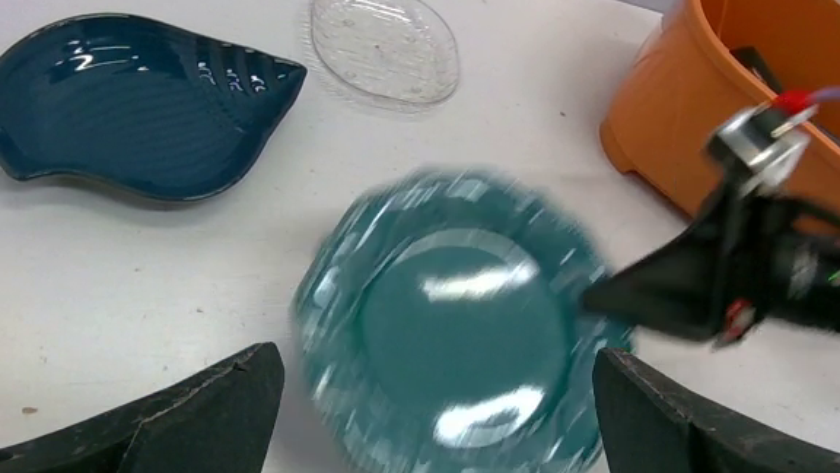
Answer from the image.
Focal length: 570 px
Input: Is the dark-blue leaf-shaped plate near 156,110 located on the left relative to the gripper in this image? Return a boolean.
Output: True
Input: How far past the fingertips, in the pointing direction, is the dark-blue leaf-shaped plate near 156,110?
Output: 26.6 cm.
